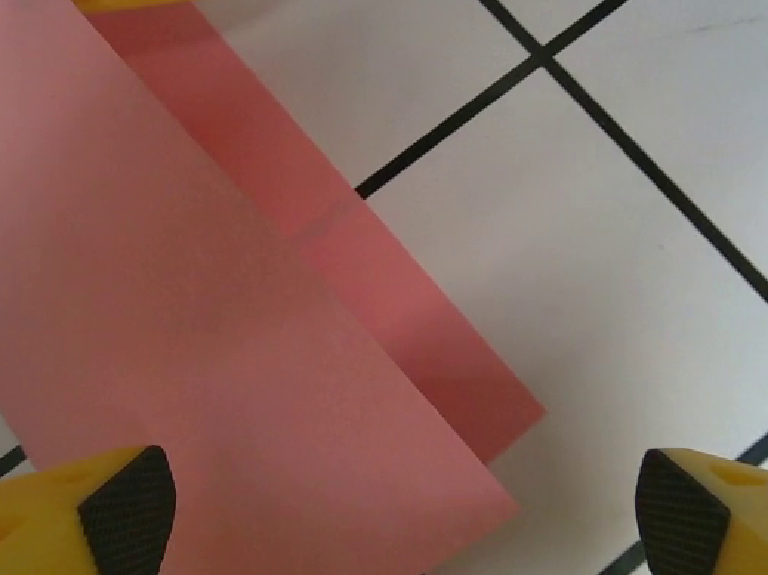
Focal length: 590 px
**Relative to where the hand is now, is the paper located at <120, 296> left or right?**
left

**gripper pushed 4 cm where it points... still short of the paper located at <120, 296>? (yes/no)**
yes

